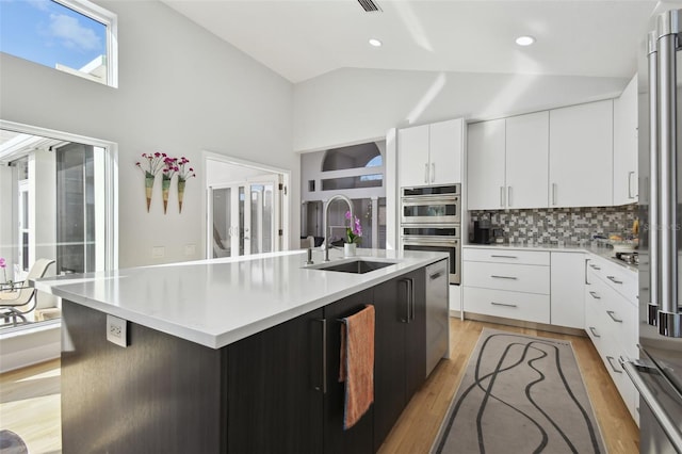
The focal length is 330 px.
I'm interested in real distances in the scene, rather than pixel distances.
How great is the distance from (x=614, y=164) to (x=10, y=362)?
5.44 meters

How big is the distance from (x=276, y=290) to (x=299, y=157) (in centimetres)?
458

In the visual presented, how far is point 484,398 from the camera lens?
2.06m

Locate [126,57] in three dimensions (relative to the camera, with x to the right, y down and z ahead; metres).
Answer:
(-2.06, -1.63, 3.14)

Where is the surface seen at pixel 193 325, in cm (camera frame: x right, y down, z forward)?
(-37, 24, 81)

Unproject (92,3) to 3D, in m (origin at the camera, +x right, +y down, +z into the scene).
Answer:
(-2.20, -1.98, 2.90)

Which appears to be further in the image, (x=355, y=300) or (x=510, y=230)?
(x=510, y=230)

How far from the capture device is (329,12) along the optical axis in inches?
126

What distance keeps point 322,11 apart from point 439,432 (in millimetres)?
3593

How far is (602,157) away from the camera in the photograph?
318 cm

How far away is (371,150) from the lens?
238 inches

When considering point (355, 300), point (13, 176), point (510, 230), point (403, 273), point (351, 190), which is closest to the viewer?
point (355, 300)

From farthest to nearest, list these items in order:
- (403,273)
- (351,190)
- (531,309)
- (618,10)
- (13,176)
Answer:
(351,190) > (531,309) > (13,176) > (618,10) > (403,273)

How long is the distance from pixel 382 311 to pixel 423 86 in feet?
11.5

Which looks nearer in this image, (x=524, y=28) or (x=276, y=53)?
(x=524, y=28)

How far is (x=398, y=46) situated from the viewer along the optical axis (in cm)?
361

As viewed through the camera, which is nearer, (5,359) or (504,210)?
(5,359)

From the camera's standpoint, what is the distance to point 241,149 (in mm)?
4402

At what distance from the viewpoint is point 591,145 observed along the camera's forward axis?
10.6 feet

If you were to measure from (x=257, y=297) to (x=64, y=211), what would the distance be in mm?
2847

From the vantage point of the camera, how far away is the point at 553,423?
1798 mm

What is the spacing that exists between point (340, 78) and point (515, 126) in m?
2.57

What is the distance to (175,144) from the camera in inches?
141
